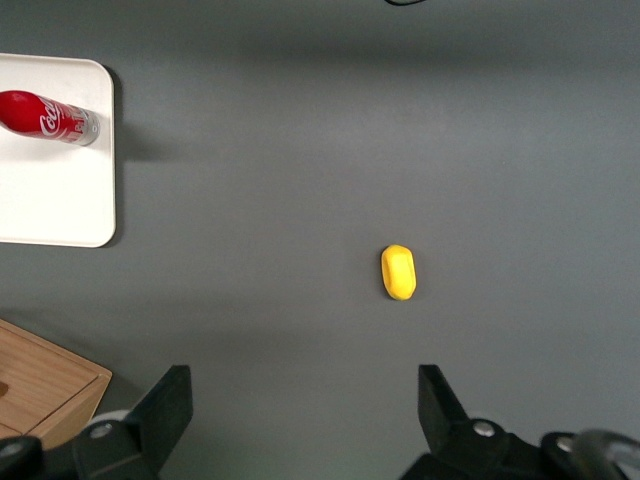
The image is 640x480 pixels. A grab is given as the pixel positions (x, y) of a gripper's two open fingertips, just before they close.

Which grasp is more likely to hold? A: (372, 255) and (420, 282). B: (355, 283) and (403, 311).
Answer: A

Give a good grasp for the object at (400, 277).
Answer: [[375, 272], [418, 268]]

